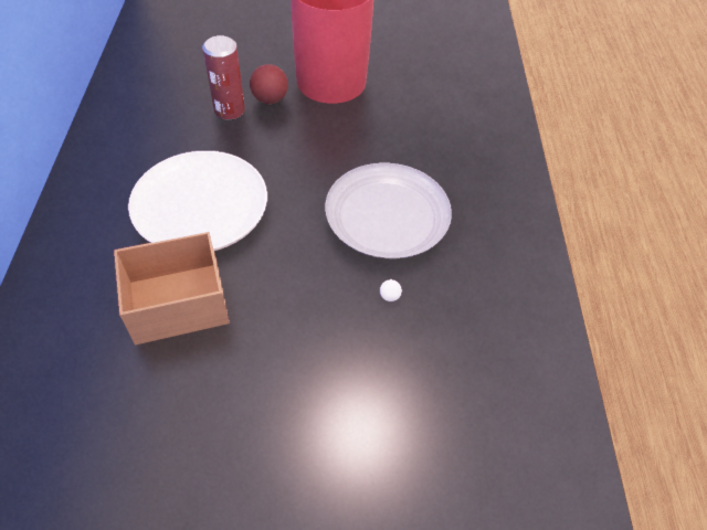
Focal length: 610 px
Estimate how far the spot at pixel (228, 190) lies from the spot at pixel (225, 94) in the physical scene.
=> roughly 0.175 metres
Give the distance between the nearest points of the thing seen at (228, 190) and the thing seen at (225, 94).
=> roughly 0.099 metres
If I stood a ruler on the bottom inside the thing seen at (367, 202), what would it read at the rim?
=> roughly 0.020 metres
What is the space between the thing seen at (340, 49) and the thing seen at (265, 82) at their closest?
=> roughly 0.025 metres
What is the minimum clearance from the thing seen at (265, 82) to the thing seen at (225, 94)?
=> roughly 0.016 metres
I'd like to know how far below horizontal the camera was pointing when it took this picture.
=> roughly 54 degrees
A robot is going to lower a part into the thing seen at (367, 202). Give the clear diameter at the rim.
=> roughly 0.188 metres
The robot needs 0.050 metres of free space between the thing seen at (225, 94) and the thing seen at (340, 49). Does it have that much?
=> yep
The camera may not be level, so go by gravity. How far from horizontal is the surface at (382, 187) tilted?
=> roughly 3 degrees
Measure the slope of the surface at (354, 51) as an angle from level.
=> roughly 89 degrees
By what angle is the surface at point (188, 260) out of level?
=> roughly 90 degrees
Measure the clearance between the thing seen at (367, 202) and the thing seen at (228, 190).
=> roughly 0.089 metres
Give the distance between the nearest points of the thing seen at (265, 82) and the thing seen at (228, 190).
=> roughly 0.140 metres
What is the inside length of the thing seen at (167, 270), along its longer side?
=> roughly 0.117 metres
